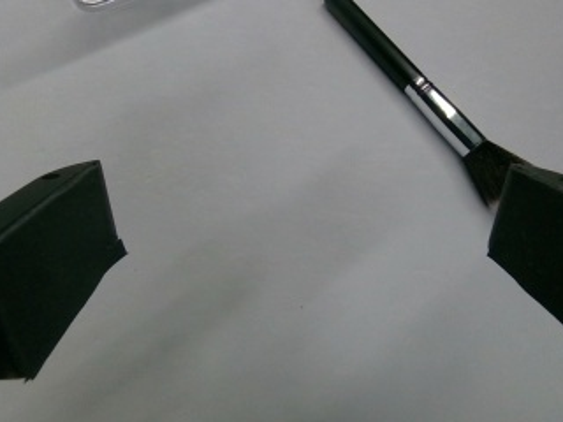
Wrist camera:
sensor-to-brush seen at (428, 94) distance = 19.3 centimetres
camera depth of point (535, 371) = 15.4 centimetres
3D dist point (255, 289) to the brush seen at (428, 94) = 13.1 centimetres
distance between point (358, 240) and point (298, 336) = 4.9 centimetres
depth reading for point (255, 289) = 15.2 centimetres
